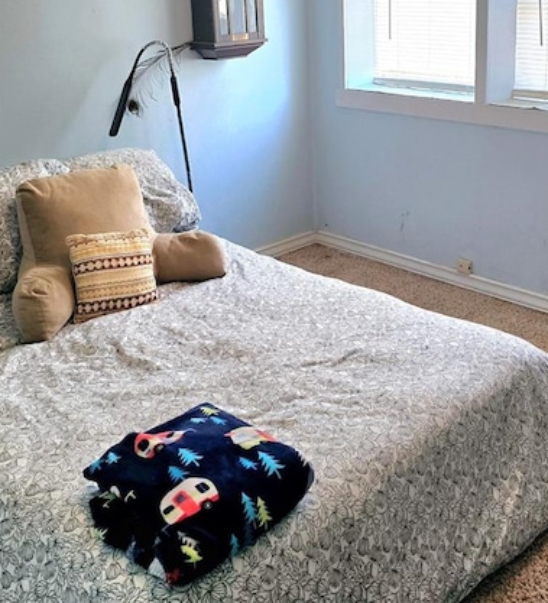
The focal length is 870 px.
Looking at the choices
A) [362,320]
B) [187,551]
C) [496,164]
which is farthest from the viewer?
[496,164]

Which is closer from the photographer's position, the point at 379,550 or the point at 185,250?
the point at 379,550

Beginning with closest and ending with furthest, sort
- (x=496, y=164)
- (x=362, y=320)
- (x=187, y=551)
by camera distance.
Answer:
(x=187, y=551)
(x=362, y=320)
(x=496, y=164)

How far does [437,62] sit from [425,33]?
0.15m

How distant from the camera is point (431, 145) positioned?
3.97 m

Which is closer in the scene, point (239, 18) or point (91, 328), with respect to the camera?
point (91, 328)

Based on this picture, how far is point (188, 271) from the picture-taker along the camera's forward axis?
2.92m

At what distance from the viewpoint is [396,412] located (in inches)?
81.1

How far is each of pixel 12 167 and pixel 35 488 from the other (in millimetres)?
1583

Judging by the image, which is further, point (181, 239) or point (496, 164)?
point (496, 164)

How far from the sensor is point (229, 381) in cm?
227

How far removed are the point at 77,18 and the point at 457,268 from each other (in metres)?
2.01

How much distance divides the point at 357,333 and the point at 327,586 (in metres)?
0.83

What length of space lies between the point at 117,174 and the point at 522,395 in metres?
1.51

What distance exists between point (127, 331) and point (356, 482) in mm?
960

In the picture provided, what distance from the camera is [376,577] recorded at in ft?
6.22

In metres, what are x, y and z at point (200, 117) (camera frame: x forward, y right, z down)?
(3.94, -0.34, -0.84)

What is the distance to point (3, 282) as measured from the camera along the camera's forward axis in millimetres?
2807

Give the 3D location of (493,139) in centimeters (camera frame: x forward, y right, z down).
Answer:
(370, 96, -70)

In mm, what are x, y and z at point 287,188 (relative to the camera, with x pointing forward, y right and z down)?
(4466, 67, -583)

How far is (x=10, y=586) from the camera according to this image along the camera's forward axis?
1.83m

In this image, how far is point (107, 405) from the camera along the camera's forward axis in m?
2.19

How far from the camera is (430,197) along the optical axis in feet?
13.3
